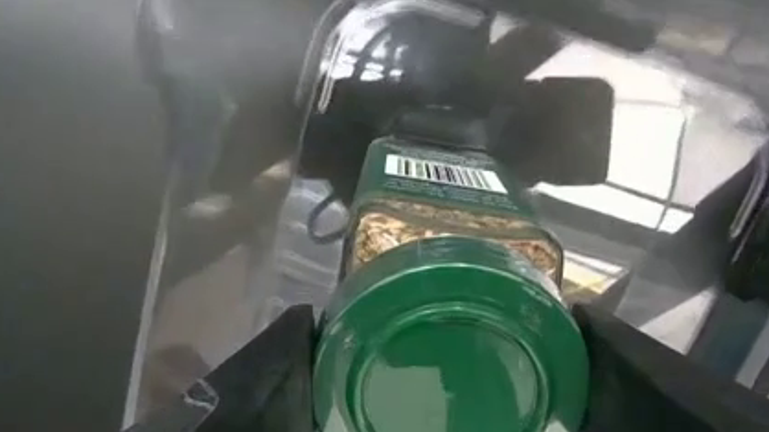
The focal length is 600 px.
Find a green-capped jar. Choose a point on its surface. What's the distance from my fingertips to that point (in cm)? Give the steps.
Where the fingertips would meet: at (453, 337), depth ≈ 10.9 cm
Green-capped jar: at (446, 359), depth ≈ 9.1 cm
Ahead = object depth - fingertip depth = 9.1 - 10.9 = -1.8 cm
Right of the fingertips ≈ -0.3 cm
Down from the fingertips ≈ 0.0 cm
Total distance = √(ahead² + right² + down²) = √((-1.8)² + (-0.3)² + 0.0²) = 1.8 cm
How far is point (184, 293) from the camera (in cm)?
23.3
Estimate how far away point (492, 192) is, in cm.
12.7
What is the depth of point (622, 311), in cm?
21.7
